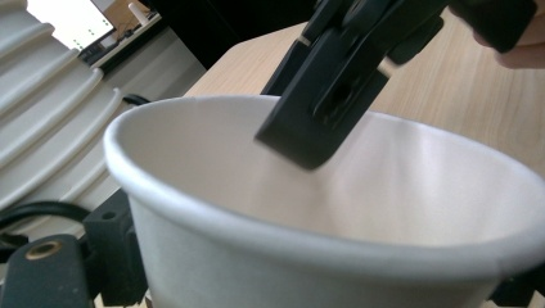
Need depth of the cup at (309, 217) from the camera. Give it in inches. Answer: 4.3 inches.
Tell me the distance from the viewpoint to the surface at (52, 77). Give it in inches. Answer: 4.6 inches.
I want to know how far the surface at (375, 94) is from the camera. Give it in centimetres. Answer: 8.4 centimetres.
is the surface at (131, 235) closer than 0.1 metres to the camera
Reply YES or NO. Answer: YES.
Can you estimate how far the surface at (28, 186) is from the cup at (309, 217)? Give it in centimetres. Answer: 11.5 centimetres.
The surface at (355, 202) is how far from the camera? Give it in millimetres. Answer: 102 millimetres.
